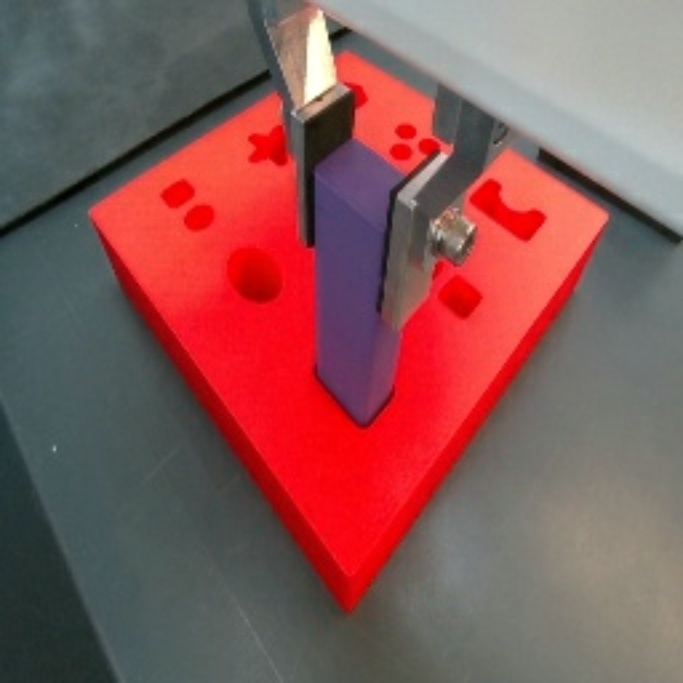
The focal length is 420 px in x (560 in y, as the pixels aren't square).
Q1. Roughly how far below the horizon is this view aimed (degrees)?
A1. 51°

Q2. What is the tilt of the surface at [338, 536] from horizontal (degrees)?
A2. 1°

